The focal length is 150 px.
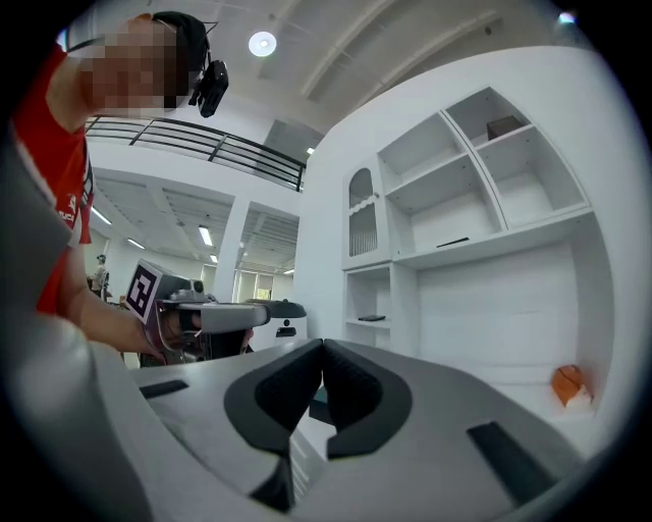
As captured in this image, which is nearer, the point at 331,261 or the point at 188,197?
the point at 331,261

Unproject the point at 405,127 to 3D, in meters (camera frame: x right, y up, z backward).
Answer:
(0.583, 0.986, -0.860)

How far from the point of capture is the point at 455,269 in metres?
0.548

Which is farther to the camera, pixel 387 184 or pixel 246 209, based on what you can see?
pixel 246 209

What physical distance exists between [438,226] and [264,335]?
1.227 metres

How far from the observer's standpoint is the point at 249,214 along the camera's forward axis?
232.1 centimetres

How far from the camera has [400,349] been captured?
0.513 meters

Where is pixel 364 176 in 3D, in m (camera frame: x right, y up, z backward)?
(0.215, 0.491, -0.828)

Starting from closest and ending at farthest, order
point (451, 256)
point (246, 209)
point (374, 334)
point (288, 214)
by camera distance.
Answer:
point (451, 256), point (374, 334), point (246, 209), point (288, 214)

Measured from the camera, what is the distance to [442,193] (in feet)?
1.885

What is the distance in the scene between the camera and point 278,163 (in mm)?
2434

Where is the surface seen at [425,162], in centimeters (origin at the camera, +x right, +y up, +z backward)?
(57.4, 57.4, -72.5)

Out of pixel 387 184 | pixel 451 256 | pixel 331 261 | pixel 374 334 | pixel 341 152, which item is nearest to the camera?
pixel 451 256

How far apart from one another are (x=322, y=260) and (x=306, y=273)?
33.0 centimetres

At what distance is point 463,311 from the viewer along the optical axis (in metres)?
0.490

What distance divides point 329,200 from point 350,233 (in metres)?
0.929

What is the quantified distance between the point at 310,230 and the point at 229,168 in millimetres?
1423

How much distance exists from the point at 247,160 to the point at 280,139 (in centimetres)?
162.1

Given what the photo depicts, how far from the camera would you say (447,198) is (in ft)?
1.967

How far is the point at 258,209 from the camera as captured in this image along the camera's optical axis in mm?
2032

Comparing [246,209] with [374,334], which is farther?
[246,209]

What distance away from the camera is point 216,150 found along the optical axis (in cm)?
175.1

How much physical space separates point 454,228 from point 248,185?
7.409 ft
